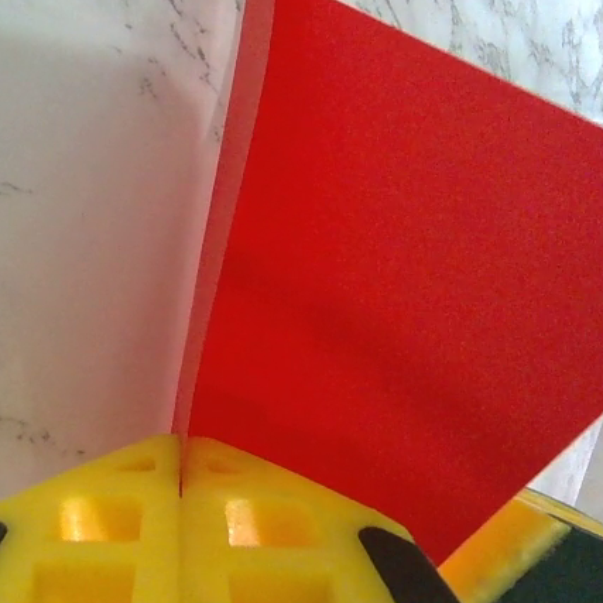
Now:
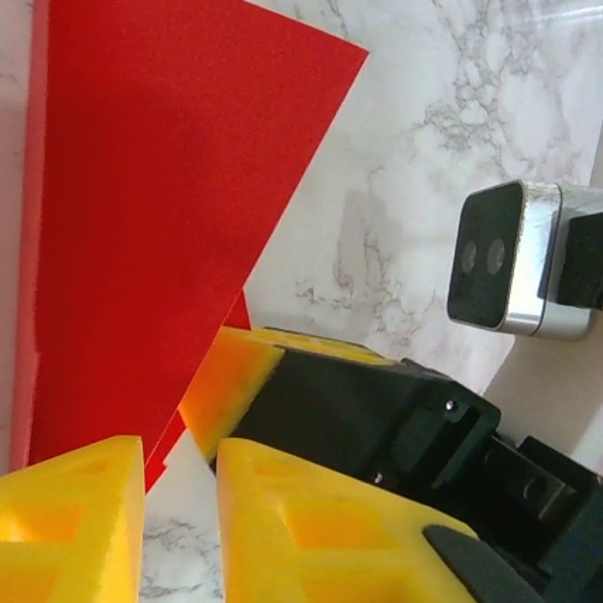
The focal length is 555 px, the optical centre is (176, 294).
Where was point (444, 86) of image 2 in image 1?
hidden
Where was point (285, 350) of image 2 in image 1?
moved
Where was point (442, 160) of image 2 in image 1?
hidden
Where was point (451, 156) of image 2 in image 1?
hidden
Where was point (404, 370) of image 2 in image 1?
moved
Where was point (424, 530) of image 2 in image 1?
on the gripper
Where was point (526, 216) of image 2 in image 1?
out of view
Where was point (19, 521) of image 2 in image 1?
on the gripper
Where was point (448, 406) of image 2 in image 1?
moved
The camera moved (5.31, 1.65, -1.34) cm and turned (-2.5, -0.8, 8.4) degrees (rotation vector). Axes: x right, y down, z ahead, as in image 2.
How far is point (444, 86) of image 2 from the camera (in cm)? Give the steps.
Match in image 1: hidden, so can't triangulate
Estimated depth ≈ 29.0 cm
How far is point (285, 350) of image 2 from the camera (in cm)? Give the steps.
Match in image 1: it moved, so can't triangulate
Estimated depth ≈ 13.6 cm
